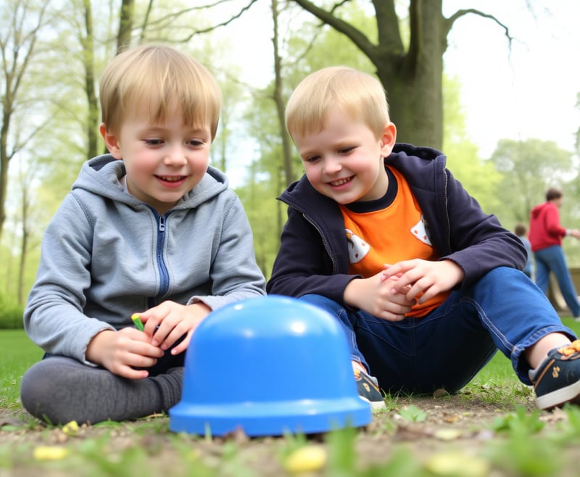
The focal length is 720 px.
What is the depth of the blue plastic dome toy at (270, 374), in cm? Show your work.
Edges: (169, 410), (371, 410)
Real span ≈ 17.1 cm
Span in pixels = 371 − 169 = 202 px
Distance from the camera = focal length × real span / span in pixels = 720 × 17.1 / 202 = 61.0 cm
